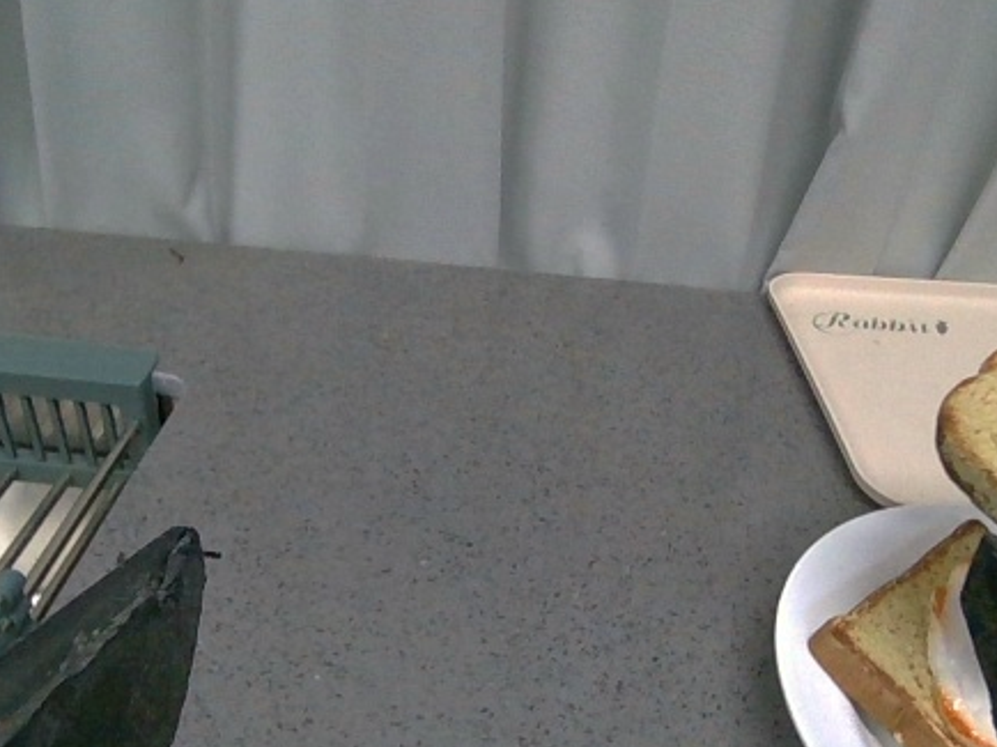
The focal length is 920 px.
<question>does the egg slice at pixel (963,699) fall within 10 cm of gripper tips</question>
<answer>No</answer>
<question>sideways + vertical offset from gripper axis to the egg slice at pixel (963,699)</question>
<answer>Right: 16.6 cm and down: 20.2 cm</answer>
